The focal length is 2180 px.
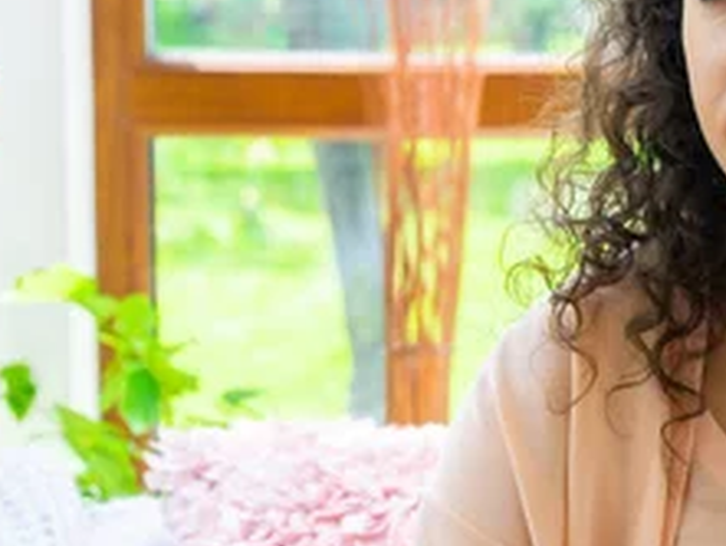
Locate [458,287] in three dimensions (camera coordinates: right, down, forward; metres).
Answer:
(0.12, 0.02, 2.80)

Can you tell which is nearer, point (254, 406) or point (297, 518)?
point (297, 518)

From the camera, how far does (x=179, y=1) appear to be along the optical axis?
294 cm

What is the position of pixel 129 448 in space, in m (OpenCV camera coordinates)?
(-0.27, 0.21, 2.59)

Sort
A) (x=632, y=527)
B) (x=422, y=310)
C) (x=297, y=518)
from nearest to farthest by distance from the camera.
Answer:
(x=632, y=527) < (x=297, y=518) < (x=422, y=310)

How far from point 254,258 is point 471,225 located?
0.98 ft

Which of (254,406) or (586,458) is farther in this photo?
(254,406)

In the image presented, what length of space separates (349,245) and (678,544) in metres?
1.74

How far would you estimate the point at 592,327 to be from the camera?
1.31 m

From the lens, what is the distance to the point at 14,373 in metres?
2.60

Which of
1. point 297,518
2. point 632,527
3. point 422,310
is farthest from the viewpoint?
point 422,310

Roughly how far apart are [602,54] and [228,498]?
56cm

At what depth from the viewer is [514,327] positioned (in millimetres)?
1318

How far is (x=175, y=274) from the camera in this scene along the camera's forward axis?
2.99m

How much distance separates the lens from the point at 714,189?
134cm

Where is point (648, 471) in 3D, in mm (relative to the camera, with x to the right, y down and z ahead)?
(166, 116, 1259)

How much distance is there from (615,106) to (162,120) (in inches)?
63.7

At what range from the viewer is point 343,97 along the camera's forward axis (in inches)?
114

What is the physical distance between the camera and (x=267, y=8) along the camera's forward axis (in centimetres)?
293

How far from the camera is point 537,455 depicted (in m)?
1.26

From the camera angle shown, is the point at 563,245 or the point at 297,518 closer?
the point at 563,245

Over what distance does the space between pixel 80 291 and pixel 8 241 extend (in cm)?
20

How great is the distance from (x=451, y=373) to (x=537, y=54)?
44cm
